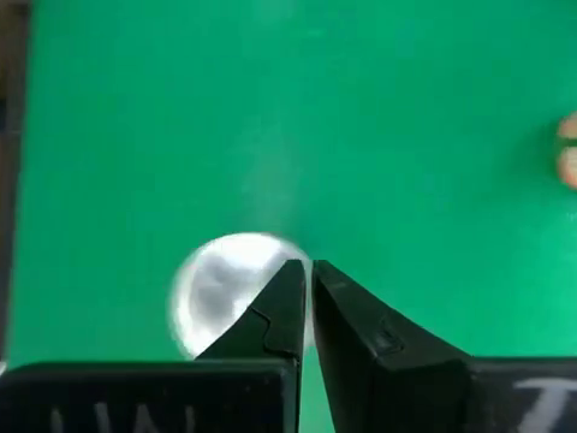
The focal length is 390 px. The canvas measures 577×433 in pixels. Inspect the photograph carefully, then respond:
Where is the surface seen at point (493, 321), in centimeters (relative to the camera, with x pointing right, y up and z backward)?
(14.1, -7.2, -27.3)

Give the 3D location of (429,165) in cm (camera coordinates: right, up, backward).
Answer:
(10.0, 3.6, -28.2)

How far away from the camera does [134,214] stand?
290 mm

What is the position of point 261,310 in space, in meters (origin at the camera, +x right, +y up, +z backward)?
(-0.005, -0.018, -0.076)

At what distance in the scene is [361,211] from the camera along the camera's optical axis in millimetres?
282

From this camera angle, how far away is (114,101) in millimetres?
295

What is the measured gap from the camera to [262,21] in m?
0.29

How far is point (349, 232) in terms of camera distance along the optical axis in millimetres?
282

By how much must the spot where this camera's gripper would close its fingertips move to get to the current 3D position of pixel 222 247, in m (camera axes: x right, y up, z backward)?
(-0.039, 0.004, -0.077)

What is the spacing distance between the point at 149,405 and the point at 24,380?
0.038 ft

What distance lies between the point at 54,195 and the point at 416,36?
29.5cm

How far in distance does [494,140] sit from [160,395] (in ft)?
0.98

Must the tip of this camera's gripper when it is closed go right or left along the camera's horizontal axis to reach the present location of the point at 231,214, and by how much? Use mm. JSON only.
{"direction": "left", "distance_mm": 49}

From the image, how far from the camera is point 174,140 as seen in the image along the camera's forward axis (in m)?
0.29

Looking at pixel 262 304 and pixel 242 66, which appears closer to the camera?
pixel 262 304

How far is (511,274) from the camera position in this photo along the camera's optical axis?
275 millimetres

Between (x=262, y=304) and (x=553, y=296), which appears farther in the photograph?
(x=553, y=296)

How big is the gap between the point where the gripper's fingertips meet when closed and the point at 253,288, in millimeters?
79

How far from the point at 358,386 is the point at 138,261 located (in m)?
0.25

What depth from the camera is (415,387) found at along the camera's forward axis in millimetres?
45

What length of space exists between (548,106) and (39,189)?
38.0 cm

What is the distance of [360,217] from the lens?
0.926ft

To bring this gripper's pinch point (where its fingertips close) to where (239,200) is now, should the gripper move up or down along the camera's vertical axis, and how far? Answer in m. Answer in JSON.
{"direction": "up", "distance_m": 0.030}

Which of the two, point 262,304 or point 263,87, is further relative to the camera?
point 263,87

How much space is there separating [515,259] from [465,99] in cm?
11.8
